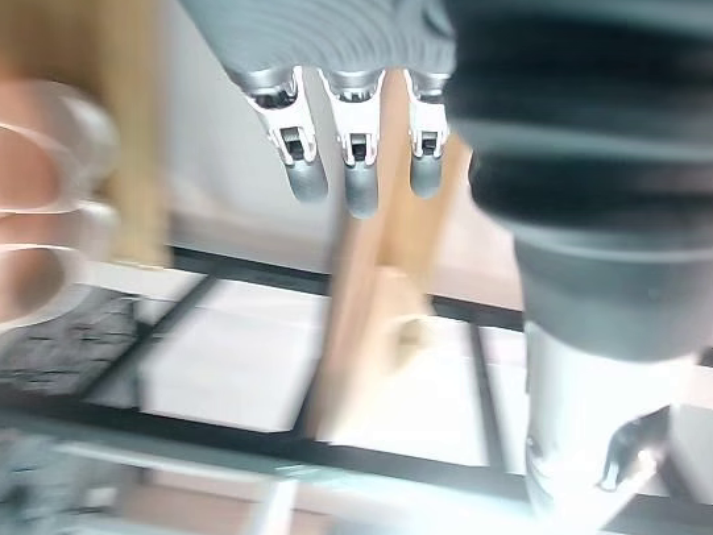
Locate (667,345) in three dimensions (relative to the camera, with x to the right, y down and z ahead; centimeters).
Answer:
(5.1, 1.3, 6.2)

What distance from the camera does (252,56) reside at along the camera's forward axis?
10.6 cm

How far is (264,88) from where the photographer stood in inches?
5.07

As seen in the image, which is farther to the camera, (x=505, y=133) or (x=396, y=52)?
(x=396, y=52)

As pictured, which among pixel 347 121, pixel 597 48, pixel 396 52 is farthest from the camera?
pixel 347 121

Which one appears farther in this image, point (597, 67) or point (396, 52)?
point (396, 52)

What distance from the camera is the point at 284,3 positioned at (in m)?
0.08

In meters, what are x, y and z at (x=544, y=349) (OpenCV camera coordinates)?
(0.039, 0.017, 0.080)

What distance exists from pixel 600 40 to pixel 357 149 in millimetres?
144

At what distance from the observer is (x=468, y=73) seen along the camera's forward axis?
0.05m

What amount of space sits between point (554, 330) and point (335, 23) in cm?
7.7

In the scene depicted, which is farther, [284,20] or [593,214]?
[284,20]

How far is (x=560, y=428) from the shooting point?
120 mm

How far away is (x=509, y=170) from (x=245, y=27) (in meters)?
0.07

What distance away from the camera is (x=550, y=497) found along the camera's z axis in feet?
0.49

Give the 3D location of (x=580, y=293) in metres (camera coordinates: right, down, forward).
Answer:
(0.036, 0.004, 0.062)

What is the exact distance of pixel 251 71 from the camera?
0.12 metres

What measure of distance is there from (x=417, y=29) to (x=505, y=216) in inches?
1.69

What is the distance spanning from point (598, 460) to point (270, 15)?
0.16 m

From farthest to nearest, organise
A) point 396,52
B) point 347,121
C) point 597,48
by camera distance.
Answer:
1. point 347,121
2. point 396,52
3. point 597,48

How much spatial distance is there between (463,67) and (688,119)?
0.03 m

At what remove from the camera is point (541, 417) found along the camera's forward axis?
0.12 m

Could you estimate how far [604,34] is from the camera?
42 mm
